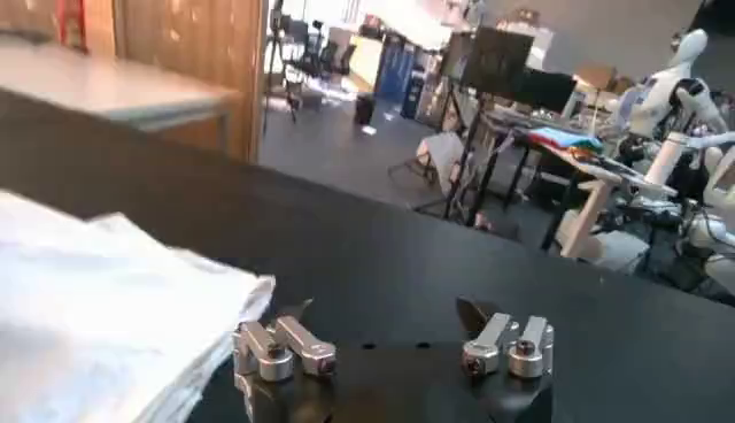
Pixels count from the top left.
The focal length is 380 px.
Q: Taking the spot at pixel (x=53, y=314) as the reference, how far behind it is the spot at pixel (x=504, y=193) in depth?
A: Approximately 3.19 m.
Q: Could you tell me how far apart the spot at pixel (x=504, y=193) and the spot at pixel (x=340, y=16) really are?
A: Approximately 3.52 m.
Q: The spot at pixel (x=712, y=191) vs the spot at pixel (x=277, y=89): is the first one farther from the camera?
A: No.
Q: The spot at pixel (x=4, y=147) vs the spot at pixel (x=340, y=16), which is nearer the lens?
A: The spot at pixel (x=4, y=147).
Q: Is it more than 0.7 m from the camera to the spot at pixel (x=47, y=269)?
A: No.
